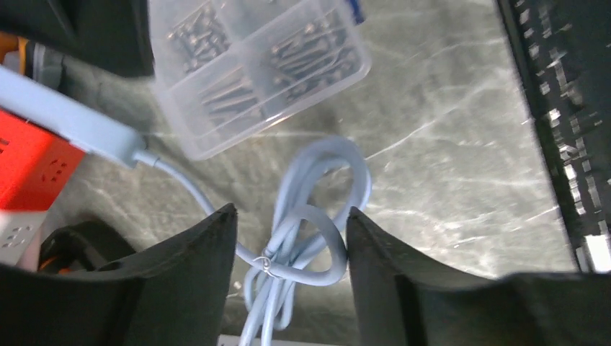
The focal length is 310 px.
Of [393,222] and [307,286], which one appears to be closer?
[393,222]

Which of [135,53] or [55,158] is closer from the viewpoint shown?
[135,53]

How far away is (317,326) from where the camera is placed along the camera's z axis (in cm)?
27.5

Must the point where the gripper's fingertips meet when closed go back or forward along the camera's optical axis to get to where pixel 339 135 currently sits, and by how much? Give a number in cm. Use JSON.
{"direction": "forward", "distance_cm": 7.3}

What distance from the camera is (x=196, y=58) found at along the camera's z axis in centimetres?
23.8

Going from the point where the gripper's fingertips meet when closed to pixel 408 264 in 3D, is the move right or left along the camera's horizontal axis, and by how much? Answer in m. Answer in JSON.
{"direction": "right", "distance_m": 0.033}

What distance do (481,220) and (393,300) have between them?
0.18 metres

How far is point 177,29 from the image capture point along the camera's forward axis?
23.6 centimetres

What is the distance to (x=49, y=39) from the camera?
10.2cm

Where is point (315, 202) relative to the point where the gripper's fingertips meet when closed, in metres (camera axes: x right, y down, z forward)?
(0.014, 0.004, 0.093)

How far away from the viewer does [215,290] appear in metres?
0.11

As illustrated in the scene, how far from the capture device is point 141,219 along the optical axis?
30.2 cm

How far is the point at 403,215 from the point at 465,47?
11.6 cm

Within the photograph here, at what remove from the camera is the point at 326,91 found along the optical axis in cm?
21.6

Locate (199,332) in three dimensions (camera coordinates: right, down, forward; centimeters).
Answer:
(-3.1, 4.7, 9.3)

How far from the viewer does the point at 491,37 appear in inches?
7.07

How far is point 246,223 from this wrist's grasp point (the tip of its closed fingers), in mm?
128

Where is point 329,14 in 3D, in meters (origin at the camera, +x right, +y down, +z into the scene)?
(0.016, -0.105, 0.202)

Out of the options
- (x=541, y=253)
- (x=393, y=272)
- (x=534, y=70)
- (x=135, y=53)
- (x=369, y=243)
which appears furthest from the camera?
(x=541, y=253)

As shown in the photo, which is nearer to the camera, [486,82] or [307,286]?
[486,82]

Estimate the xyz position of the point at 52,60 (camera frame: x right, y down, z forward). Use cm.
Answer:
(-21.7, -9.9, 26.4)

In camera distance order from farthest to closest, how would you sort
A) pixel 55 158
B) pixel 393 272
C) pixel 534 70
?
1. pixel 55 158
2. pixel 534 70
3. pixel 393 272

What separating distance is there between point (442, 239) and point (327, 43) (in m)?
0.16

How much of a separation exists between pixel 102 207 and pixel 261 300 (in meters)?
0.21

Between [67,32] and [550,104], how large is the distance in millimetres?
235

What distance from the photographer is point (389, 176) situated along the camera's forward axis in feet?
0.72

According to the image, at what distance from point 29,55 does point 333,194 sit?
274mm
